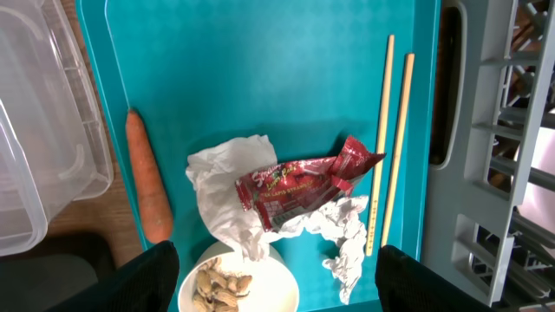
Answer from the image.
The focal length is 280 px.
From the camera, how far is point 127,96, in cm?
25.1 centimetres
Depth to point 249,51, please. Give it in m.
0.251 metres
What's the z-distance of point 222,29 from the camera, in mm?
243 millimetres
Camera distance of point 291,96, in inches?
10.5 inches
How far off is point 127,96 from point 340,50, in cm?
19.7 centimetres
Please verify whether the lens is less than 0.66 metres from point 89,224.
yes
